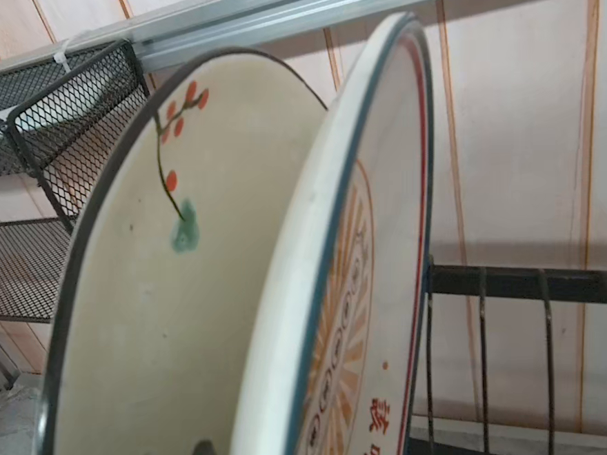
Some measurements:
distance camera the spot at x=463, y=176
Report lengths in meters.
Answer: about 0.343 m
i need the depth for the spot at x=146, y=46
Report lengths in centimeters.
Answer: about 28.3 cm
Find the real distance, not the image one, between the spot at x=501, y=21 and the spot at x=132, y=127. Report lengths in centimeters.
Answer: about 25.7 cm
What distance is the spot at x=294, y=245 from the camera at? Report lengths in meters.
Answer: about 0.071 m
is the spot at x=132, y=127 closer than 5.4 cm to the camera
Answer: no
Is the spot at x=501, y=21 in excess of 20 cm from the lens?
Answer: yes
